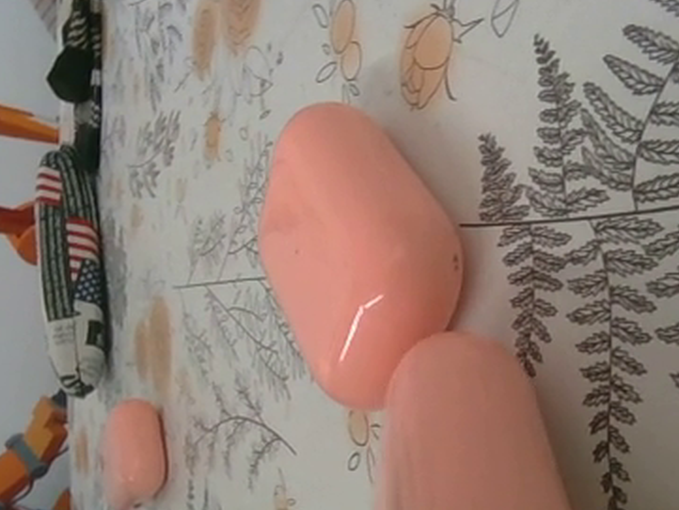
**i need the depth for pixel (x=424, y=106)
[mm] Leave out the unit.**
143

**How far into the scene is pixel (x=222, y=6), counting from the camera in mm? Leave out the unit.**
256

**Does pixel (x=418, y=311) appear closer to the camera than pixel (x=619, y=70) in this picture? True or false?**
false

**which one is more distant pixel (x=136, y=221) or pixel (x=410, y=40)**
pixel (x=136, y=221)

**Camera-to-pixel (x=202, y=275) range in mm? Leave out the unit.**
282

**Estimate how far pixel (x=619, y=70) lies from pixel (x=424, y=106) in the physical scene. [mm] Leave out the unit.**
50

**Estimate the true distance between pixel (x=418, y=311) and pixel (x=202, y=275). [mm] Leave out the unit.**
173

